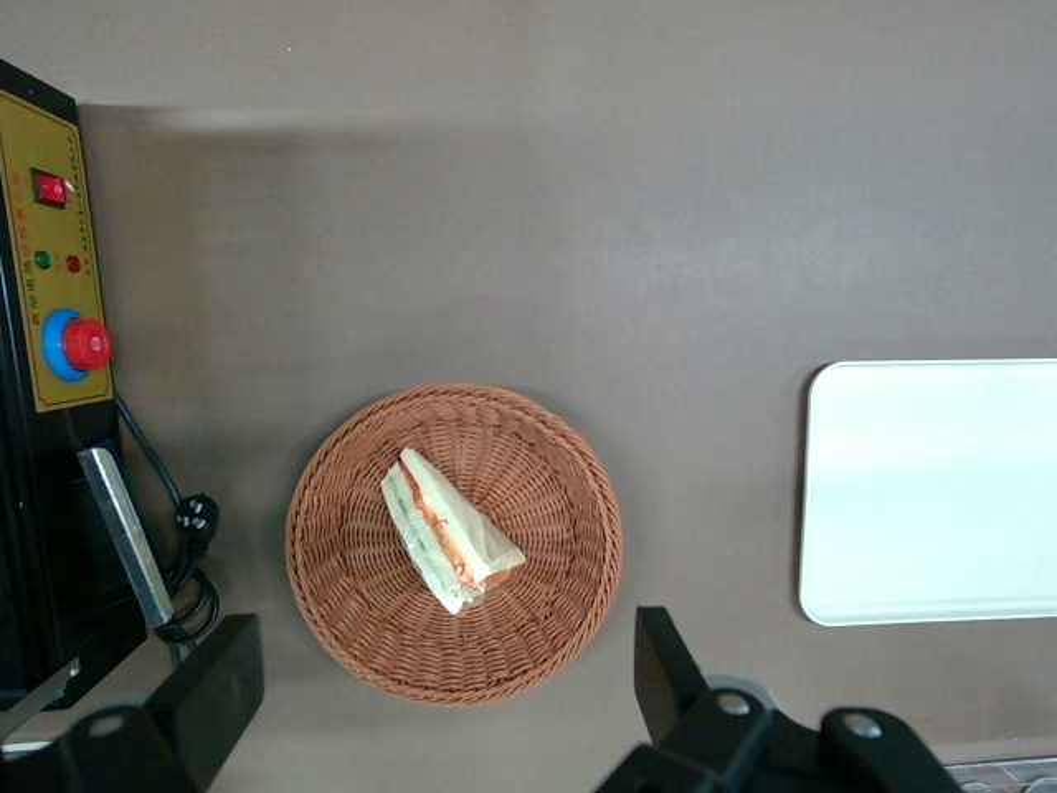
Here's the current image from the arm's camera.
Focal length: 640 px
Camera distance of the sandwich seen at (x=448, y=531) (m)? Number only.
0.514
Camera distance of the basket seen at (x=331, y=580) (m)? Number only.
0.583
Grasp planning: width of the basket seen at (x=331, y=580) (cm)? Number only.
29.2
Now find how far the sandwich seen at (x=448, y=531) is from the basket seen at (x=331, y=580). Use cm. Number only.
14.8
